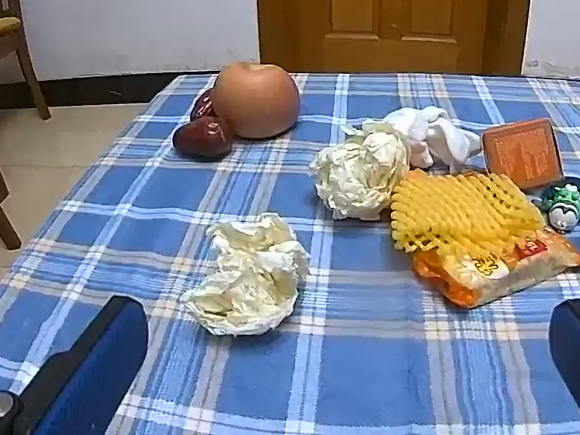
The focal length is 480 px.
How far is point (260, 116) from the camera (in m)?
0.392
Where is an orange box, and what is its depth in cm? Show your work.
Position in the image: (524, 152)
Opposite edges: (515, 122), (529, 188)
Apparent size = sqrt((529 - 515)^2 + (188 - 122)^2) = 67 px
Physical size ≈ 4.6 cm
Distance = focal length * physical size / apparent size = 480 * 4.6 / 67 = 33.0 cm
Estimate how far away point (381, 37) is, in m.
1.906
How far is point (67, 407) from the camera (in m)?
0.064
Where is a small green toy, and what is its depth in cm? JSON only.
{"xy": [563, 201], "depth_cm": 30.8}
